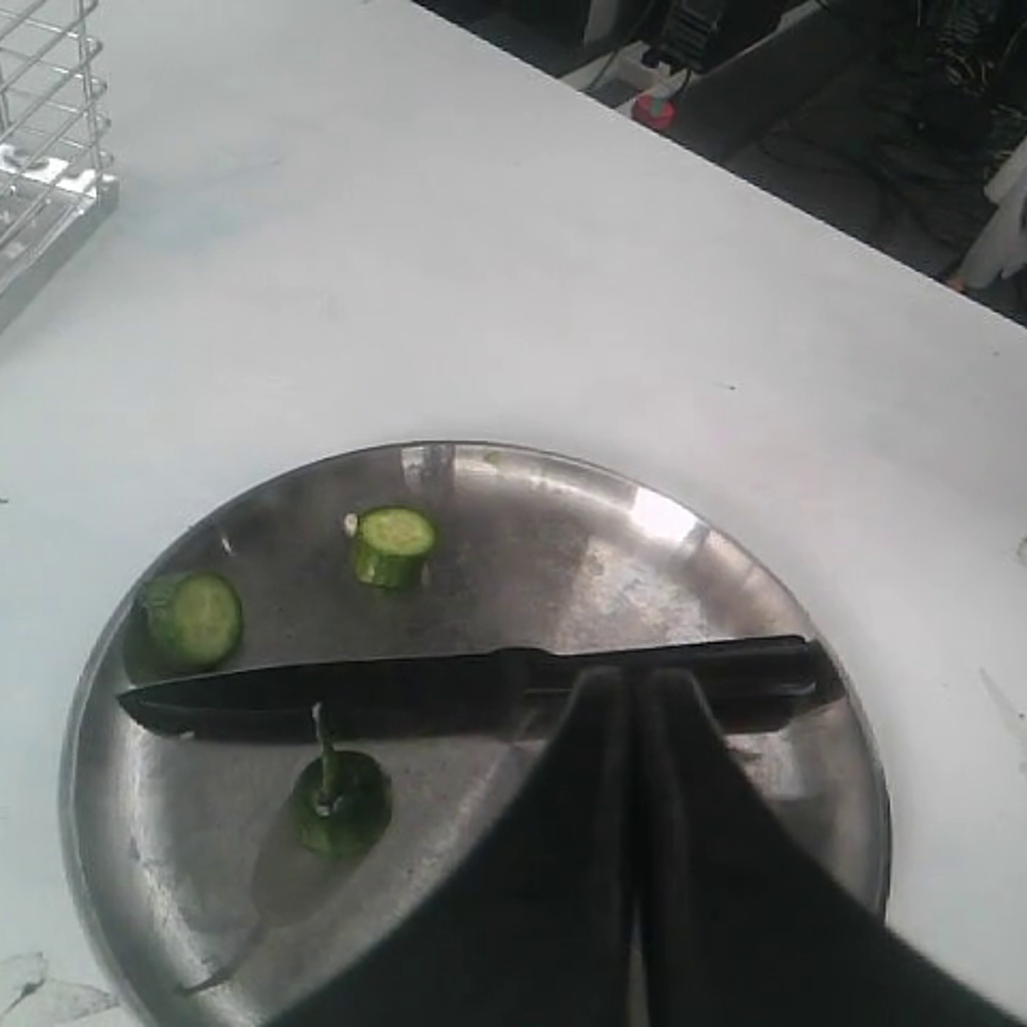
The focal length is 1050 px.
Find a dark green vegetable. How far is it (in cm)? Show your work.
Location: (193, 619)
Edge pixels: (185, 575), (201, 668)
Size in pixels = sqrt((201 - 185)^2 + (668 - 575)^2) = 94 px
Physical size ≈ 3.3 cm
Depth = focal length * physical size / size in pixels = 1050 * 3.3 / 94 = 36.9 cm
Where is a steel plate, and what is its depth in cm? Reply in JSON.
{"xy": [565, 557], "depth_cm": 42.1}
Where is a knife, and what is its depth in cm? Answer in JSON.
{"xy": [756, 679], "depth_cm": 39.2}
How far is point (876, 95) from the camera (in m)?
3.160
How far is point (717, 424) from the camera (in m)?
0.516
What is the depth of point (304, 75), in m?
0.690
